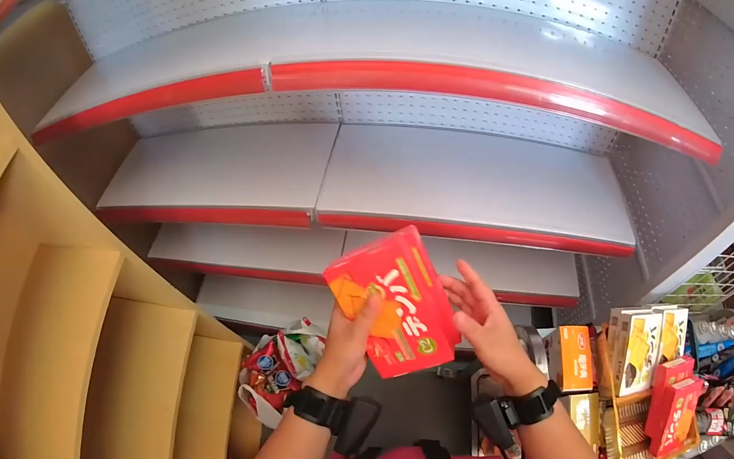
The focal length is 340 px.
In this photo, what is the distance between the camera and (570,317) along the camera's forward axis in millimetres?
1072

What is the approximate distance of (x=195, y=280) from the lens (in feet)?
4.283

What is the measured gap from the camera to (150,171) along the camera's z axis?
847mm

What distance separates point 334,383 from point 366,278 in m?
0.122

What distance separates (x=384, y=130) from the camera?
824 millimetres

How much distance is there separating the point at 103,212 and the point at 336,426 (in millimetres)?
883

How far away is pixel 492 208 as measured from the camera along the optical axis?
64.6 centimetres

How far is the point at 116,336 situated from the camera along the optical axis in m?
0.602

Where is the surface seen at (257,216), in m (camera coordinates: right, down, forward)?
(-0.233, -0.031, 0.702)

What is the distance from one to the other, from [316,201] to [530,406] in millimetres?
531

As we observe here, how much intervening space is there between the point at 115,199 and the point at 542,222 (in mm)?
1079

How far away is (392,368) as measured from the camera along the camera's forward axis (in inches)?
14.36

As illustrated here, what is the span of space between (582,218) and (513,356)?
0.443 m

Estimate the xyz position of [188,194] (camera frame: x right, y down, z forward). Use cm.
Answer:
(-43.7, -9.7, 75.7)

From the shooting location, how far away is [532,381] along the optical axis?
301 millimetres

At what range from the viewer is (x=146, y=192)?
2.619ft

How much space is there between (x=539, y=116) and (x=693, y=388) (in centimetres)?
67.0

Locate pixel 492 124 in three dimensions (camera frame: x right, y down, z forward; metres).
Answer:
(0.294, -0.258, 0.756)
